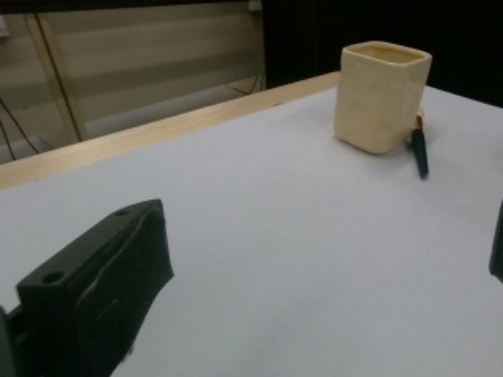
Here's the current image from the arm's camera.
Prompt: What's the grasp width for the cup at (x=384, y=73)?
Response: Approx. 9.6 cm.

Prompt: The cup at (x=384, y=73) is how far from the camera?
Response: Approx. 34.7 cm.

